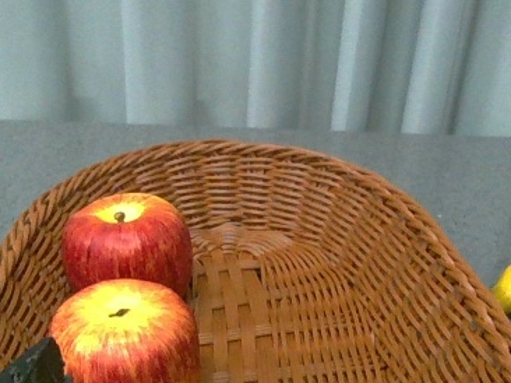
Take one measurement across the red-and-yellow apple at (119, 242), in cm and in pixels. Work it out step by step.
Physical span ≈ 6.8 cm
Endpoints: (62, 238), (190, 247)
Span in the image = √((190 − 62)² + (247 − 238)²) = 128 px
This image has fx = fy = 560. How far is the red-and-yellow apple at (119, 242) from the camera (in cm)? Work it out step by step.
Depth = focal length × physical span / span in the image = 560 × 6.8 / 128 = 29.8 cm
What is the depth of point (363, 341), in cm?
31.5
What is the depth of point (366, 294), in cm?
33.9
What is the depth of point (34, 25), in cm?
60.5
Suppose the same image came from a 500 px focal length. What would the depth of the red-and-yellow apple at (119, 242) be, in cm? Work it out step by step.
Depth = focal length × physical span / span in the image = 500 × 6.8 / 128 = 26.6 cm
